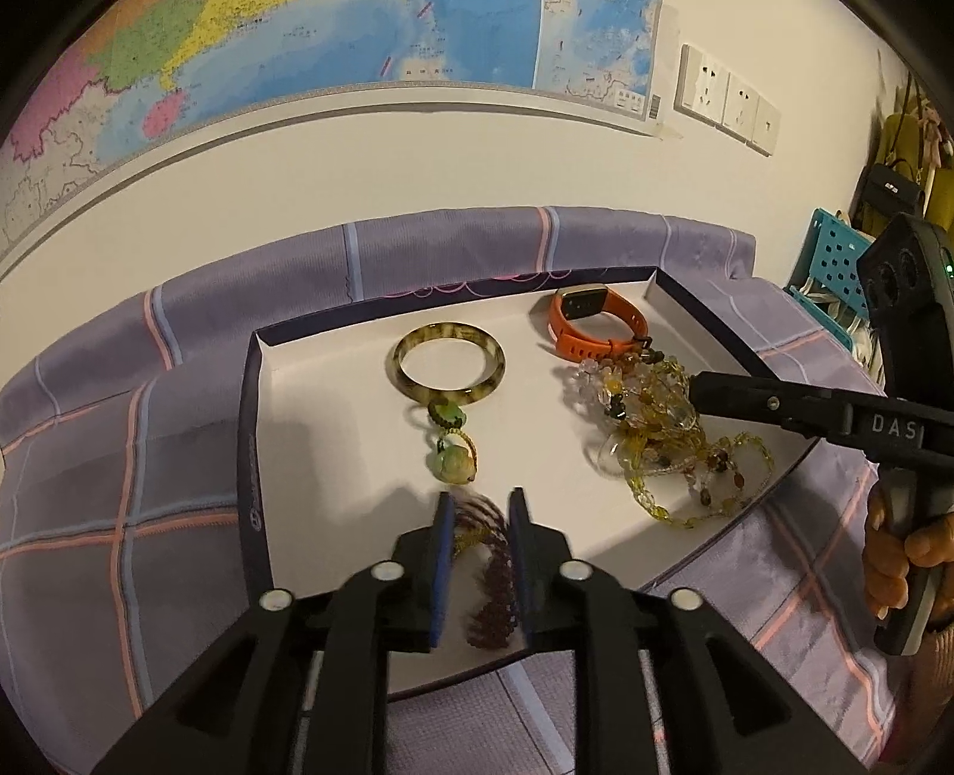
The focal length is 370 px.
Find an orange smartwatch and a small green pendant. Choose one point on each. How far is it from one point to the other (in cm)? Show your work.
Orange smartwatch: pixel (578, 302), depth ≈ 23.2 cm
Small green pendant: pixel (445, 412), depth ≈ 17.2 cm
Offset in the image plane ≈ 11.1 cm
Depth offset = 23.2 - 17.2 = 6.0 cm
Total distance = sqrt(offset in the image plane^2 + depth offset^2) = sqrt(11.1^2 + 6.0^2) = 12.6 cm
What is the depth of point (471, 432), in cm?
17.6
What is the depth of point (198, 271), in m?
0.20
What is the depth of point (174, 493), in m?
0.14
